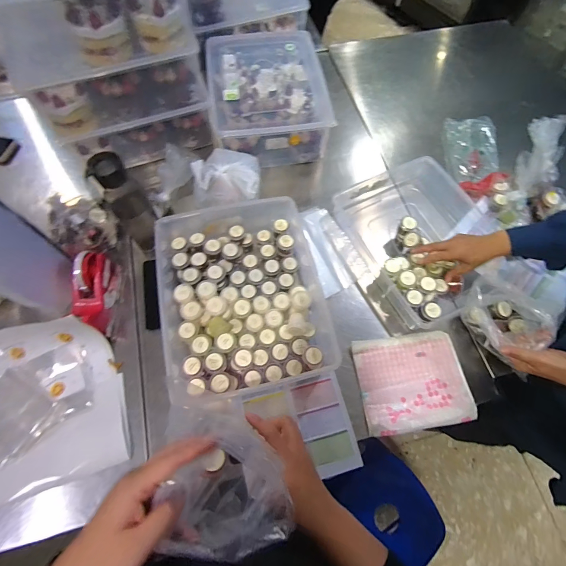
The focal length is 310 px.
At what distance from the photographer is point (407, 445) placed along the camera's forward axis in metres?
1.185

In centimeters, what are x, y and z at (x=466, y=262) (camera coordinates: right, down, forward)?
(37.3, -4.1, 63.2)

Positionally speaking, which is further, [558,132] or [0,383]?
[558,132]

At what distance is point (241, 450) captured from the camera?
0.404 m

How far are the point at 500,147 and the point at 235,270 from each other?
0.817 metres

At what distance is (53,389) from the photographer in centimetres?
56.6

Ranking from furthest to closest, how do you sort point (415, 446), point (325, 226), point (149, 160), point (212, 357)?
point (415, 446)
point (149, 160)
point (325, 226)
point (212, 357)

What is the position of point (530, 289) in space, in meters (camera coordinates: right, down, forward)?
(0.546, 0.014, 0.688)

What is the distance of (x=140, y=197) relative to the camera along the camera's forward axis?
0.620 metres

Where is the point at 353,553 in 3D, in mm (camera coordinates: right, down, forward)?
(77, 293, 338)

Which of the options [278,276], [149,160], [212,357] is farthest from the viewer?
[149,160]

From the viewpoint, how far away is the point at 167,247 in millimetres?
637

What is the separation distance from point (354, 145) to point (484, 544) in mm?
1377

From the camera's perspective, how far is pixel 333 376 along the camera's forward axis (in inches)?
23.71

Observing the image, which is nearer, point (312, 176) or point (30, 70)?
point (30, 70)

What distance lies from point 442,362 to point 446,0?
2302 mm

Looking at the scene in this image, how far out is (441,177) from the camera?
0.747 m

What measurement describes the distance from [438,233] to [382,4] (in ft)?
7.309

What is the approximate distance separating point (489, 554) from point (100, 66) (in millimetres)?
1758

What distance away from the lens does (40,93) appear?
0.616 metres

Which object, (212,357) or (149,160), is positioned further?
(149,160)

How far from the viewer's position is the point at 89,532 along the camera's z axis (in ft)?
0.818

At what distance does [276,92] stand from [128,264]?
0.583 m
